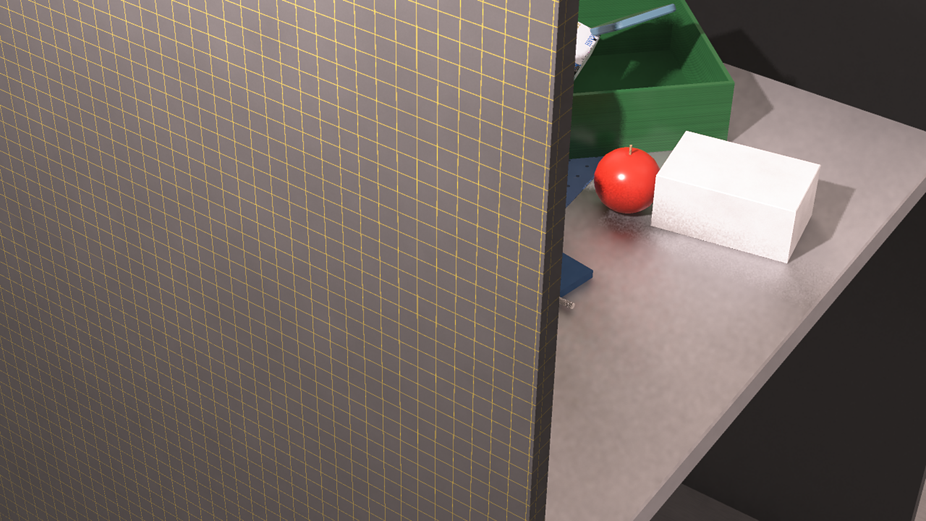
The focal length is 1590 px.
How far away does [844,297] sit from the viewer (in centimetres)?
210.7

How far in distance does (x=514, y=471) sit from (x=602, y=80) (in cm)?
81.8

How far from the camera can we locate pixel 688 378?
135.5cm

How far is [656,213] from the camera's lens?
1.518m

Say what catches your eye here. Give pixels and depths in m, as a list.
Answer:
- phone (632,19): 1.580 m

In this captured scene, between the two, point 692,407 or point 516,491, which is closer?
point 516,491

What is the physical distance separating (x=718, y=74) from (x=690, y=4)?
41.1 centimetres

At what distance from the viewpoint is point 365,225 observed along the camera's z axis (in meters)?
0.966

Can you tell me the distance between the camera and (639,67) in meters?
1.763

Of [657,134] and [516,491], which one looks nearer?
[516,491]

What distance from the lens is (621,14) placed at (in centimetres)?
175.6

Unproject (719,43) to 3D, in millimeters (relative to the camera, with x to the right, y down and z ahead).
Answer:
(326, -275, 2024)

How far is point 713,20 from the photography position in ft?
6.600

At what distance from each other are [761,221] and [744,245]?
0.034 metres

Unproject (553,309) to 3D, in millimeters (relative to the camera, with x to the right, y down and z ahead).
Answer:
(53, 28, 926)

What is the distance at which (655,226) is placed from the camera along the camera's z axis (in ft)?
5.013

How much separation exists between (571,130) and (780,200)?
9.43 inches
